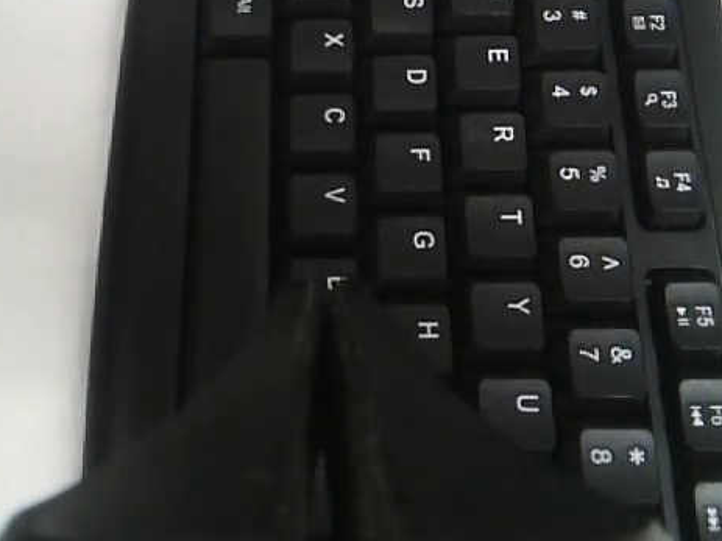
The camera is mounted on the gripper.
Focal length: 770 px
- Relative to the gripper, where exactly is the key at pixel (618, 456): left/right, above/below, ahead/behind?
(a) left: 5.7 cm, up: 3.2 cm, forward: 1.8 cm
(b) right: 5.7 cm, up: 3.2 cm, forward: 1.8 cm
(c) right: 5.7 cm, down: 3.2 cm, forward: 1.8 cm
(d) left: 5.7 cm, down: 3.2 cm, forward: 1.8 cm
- (c) right: 5.7 cm, down: 3.2 cm, forward: 1.8 cm
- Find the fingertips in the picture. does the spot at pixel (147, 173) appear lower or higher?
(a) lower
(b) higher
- (b) higher
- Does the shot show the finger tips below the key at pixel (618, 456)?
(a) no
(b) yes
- (a) no
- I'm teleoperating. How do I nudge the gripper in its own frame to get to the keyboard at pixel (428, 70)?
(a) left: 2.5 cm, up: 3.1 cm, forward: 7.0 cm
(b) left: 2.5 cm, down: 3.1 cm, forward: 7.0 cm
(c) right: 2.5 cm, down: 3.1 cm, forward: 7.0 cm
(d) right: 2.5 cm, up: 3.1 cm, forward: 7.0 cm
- (d) right: 2.5 cm, up: 3.1 cm, forward: 7.0 cm
